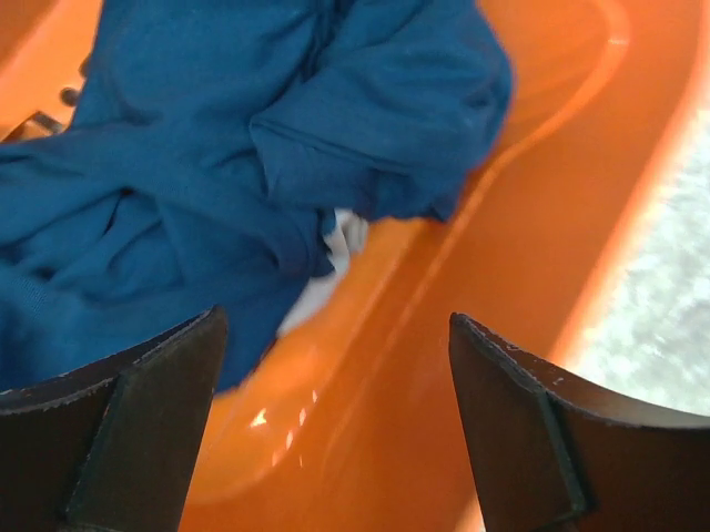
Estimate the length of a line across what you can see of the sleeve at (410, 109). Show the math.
Real size ≈ 13.8 cm
Endpoints: (266, 109), (506, 109)
Apparent size = 506 − 266 = 240 px
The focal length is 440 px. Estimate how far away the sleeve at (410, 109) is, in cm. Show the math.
Depth = focal length × real size ÷ apparent size = 440 × 13.8 ÷ 240 = 25.3 cm
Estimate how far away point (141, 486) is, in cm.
9.2
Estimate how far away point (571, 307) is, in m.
0.17
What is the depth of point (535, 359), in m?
0.10
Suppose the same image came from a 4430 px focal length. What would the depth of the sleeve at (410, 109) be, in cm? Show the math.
Depth = focal length × real size ÷ apparent size = 4430 × 13.8 ÷ 240 = 254.7 cm
